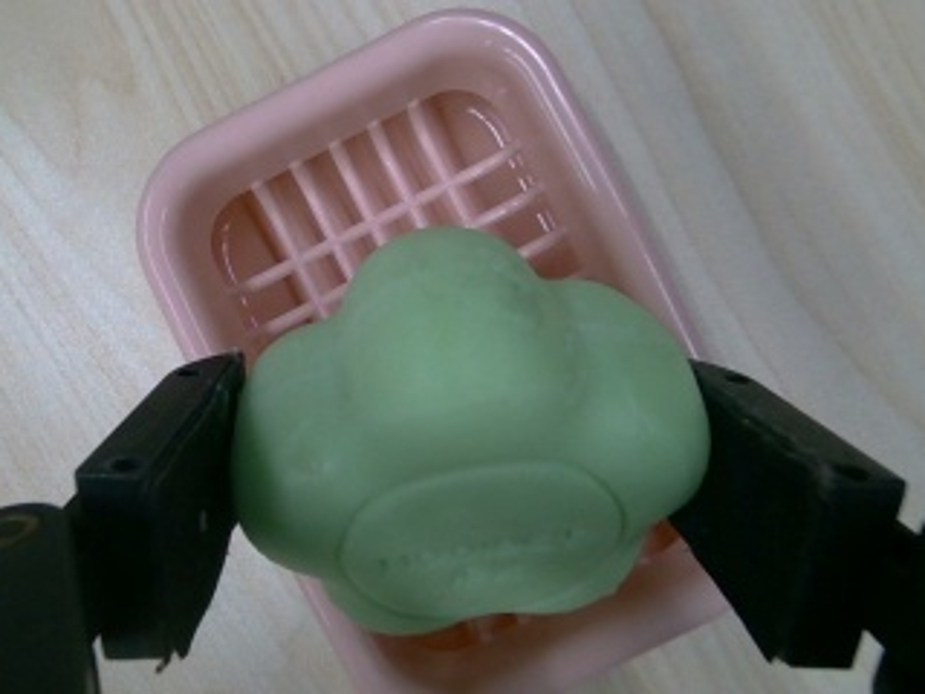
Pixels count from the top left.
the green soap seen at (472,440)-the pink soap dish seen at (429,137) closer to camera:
The green soap.
